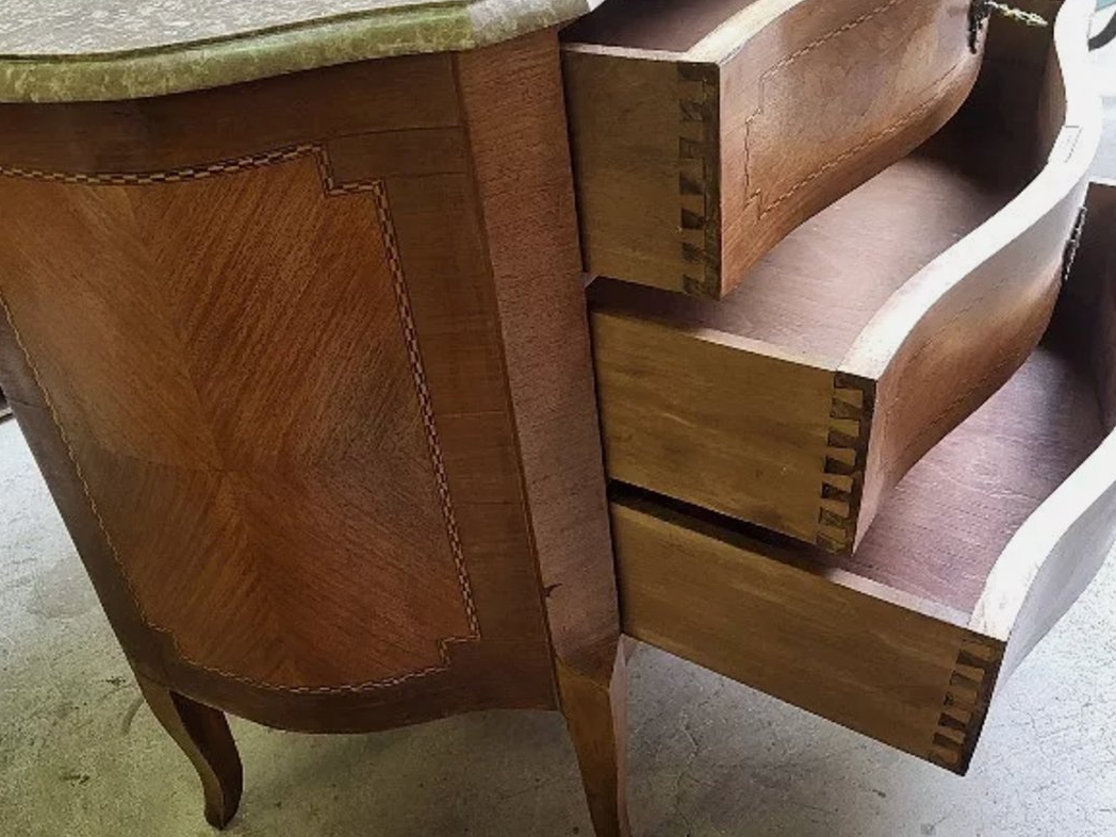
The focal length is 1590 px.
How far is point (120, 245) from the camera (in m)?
1.230
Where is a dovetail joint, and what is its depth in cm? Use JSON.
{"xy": [700, 177], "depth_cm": 117.0}
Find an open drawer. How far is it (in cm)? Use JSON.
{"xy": [939, 530], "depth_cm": 145.4}
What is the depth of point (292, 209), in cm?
119.9
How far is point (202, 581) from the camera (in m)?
1.452
